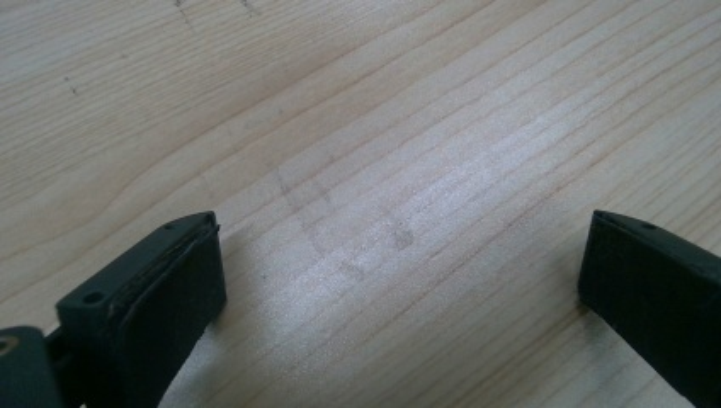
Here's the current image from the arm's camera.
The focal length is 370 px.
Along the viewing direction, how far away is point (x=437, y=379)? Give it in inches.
Its depth is about 3.6 in.
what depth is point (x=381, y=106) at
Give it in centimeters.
It's about 11.6 cm away.
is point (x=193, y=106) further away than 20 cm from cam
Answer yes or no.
No.
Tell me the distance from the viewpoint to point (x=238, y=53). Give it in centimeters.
Point (x=238, y=53) sits about 12.4 cm away.
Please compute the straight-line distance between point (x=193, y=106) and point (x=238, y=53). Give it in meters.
approx 0.024 m
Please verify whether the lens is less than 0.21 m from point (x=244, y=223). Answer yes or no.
Yes.
